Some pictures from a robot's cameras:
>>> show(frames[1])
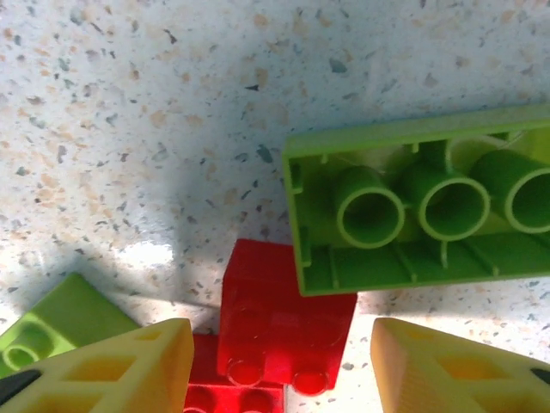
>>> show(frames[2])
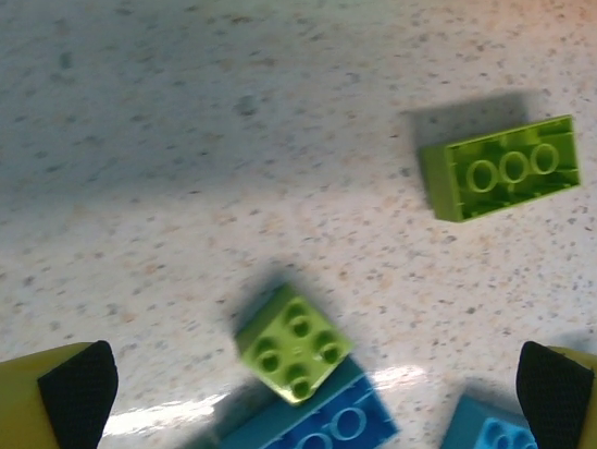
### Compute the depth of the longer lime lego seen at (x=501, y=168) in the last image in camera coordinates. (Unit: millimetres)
About 169 millimetres from the camera.

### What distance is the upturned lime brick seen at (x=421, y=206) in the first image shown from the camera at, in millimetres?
Around 65 millimetres.

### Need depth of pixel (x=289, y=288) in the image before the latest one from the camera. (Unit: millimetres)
Looks like 77 millimetres.

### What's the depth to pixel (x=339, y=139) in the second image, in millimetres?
Depth: 174 millimetres.

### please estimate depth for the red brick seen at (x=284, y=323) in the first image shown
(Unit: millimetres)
77 millimetres from the camera.

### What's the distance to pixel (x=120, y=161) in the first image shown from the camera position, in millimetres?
About 88 millimetres from the camera.

